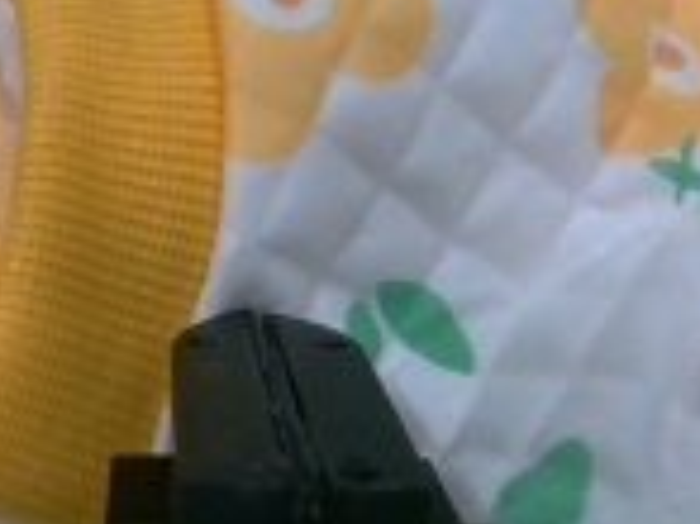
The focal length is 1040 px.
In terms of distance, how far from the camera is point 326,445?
0.248 feet

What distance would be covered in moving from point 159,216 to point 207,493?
2.7cm

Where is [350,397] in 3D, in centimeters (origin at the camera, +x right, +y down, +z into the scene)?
(0.0, 1.1, 8.2)

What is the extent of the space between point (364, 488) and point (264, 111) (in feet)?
0.118

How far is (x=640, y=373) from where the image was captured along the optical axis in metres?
0.101

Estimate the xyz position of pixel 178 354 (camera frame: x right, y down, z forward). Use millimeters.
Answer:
(-15, 8, 86)

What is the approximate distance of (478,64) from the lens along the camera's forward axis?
0.102m

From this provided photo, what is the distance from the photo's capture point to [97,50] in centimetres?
8.6

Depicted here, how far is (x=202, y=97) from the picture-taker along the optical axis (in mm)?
91

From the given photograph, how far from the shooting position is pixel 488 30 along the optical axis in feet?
0.336

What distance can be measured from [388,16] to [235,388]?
37 mm

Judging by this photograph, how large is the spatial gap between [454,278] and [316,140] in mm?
20

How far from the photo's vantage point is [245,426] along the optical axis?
0.253 feet

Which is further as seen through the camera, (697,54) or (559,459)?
(697,54)

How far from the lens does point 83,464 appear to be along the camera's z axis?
0.284 feet

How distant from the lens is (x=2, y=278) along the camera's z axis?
0.260 feet

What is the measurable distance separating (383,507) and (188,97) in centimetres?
4.0

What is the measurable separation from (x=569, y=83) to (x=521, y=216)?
0.014 metres

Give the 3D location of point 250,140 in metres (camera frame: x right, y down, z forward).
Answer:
(-0.009, -0.011, 0.091)
